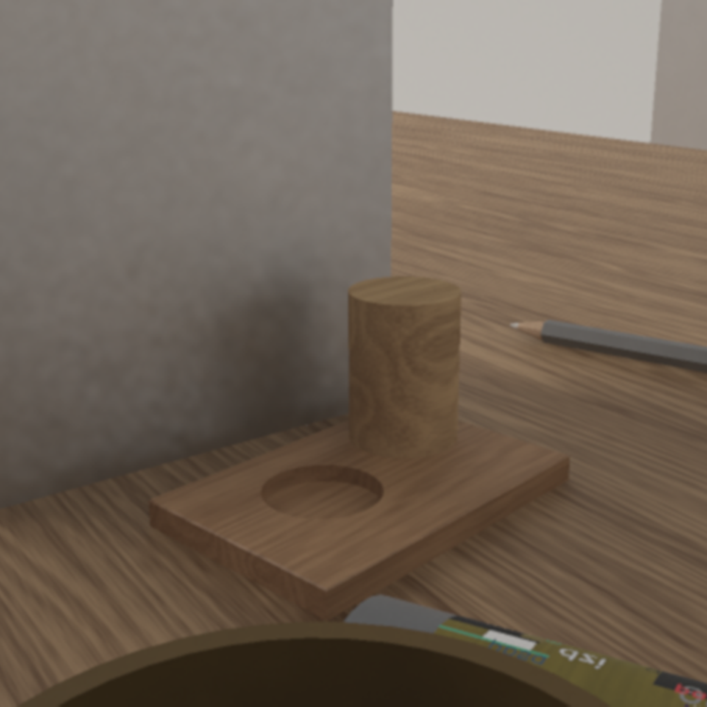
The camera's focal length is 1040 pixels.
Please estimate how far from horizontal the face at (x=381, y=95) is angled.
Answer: 90 degrees
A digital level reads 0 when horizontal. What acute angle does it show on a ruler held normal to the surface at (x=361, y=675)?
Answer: 1 degree
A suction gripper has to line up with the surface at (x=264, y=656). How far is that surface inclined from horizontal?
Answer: 89 degrees
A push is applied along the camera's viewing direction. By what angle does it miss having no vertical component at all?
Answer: 18 degrees
